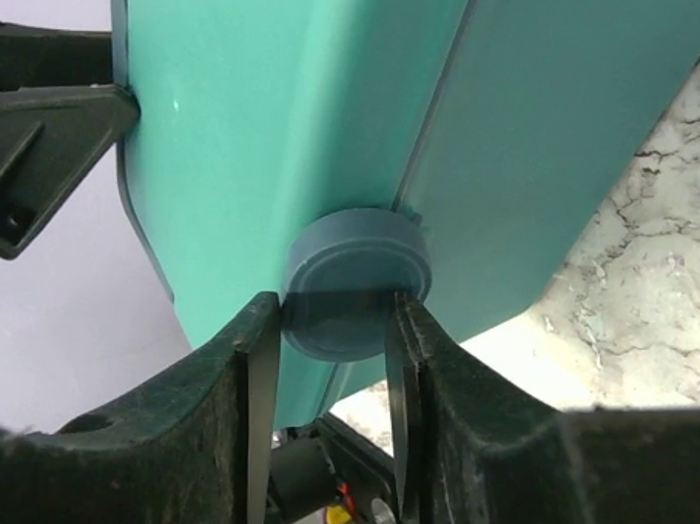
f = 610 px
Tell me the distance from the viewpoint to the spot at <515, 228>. 0.210m
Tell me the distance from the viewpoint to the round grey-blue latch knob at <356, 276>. 0.143m
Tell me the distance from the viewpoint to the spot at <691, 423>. 0.034m
